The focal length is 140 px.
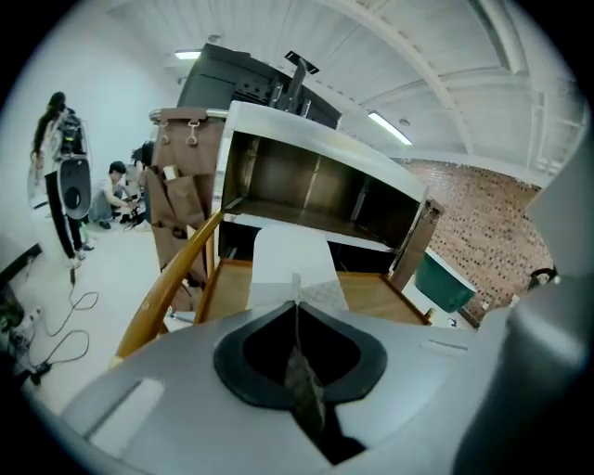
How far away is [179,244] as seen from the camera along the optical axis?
1.249 feet

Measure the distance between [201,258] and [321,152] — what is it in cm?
48.7

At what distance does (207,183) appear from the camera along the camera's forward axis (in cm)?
32.6

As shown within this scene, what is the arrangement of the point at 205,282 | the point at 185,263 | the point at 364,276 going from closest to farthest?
the point at 185,263 < the point at 205,282 < the point at 364,276

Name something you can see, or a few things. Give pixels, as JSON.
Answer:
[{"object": "white slipper", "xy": [287, 264]}]

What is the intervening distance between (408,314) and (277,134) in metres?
0.67

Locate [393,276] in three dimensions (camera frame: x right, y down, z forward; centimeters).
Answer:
(50.9, 21.1, 64.7)

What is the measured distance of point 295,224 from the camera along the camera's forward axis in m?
0.47

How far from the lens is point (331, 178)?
79.2 centimetres

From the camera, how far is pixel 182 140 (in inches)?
10.63

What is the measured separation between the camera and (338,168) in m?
0.77

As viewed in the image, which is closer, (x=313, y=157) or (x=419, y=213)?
(x=419, y=213)

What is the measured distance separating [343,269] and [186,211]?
0.89 meters

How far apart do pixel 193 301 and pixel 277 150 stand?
0.85m

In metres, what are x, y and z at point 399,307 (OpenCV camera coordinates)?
(0.344, 0.240, 0.381)

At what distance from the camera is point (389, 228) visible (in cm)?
62.0

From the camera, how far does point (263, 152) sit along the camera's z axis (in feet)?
2.21

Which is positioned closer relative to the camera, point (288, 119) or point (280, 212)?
point (288, 119)
